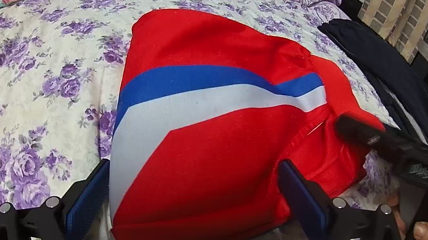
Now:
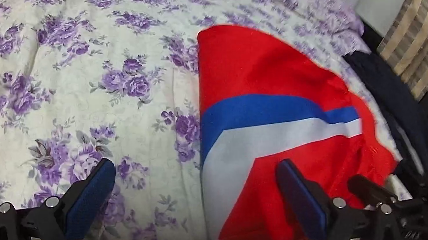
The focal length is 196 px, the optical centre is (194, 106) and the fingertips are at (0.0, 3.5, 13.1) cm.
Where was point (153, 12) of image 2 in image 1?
[99, 16]
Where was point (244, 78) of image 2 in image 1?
[158, 55]
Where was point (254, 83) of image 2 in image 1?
[169, 58]
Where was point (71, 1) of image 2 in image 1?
[27, 21]
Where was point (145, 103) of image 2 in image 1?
[75, 102]
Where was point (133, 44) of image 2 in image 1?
[73, 50]
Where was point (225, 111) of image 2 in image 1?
[134, 89]
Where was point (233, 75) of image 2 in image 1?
[146, 55]
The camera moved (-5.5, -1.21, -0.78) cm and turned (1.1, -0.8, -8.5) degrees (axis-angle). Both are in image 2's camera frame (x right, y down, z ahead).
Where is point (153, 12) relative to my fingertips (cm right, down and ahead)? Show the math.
In image 1: (99, 16)
Lens distortion: too large to triangulate
Estimated depth ≈ 24.4 cm
Right of the camera ≈ -5.6 cm
Down from the camera ≈ -13.0 cm
From the fingertips = (right, down, depth) − fingertips = (-5.6, -13.0, 24.4) − (0.0, 3.5, 13.1) = (-5.6, -16.5, 11.3) cm
Between the fingers? no
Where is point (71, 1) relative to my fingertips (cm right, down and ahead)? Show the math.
In image 1: (27, 21)
Lens distortion: too large to triangulate
Estimated depth ≈ 20.7 cm
Right of the camera ≈ -17.4 cm
Down from the camera ≈ -14.9 cm
From the fingertips = (right, down, depth) − fingertips = (-17.4, -14.9, 20.7) − (0.0, 3.5, 13.1) = (-17.4, -18.4, 7.6) cm
Between the fingers? no
